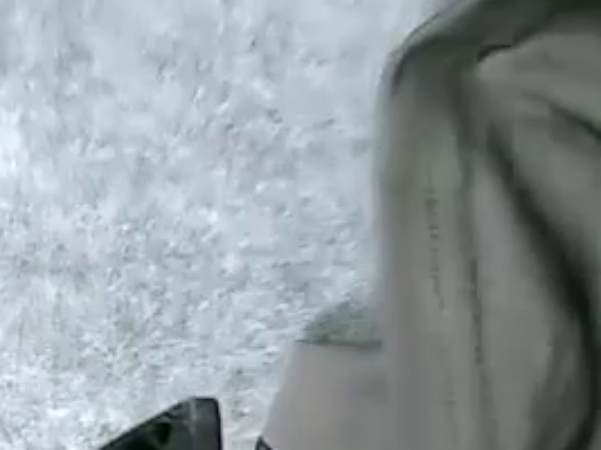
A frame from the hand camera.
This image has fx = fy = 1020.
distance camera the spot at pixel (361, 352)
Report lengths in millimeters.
223 mm.
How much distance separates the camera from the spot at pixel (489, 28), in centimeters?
18.9 cm.
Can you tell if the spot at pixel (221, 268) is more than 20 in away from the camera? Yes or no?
No.
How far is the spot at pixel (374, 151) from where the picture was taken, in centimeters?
20.7 cm.
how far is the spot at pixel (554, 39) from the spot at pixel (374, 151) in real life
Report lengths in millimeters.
41 mm.
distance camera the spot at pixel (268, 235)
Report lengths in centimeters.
21.5 cm.
